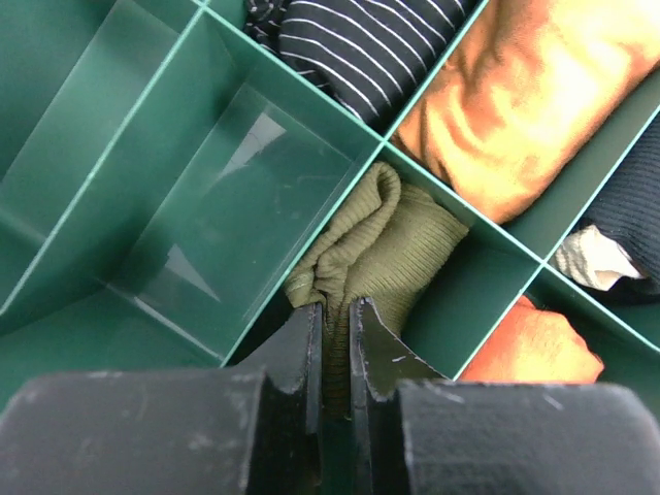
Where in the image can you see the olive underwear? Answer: column 397, row 241
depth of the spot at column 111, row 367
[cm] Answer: approximately 14.1 cm
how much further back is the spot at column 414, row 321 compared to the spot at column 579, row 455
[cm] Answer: approximately 12.8 cm
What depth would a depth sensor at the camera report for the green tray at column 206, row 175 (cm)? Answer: approximately 16.8 cm
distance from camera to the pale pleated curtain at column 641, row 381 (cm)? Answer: pale pleated curtain not visible
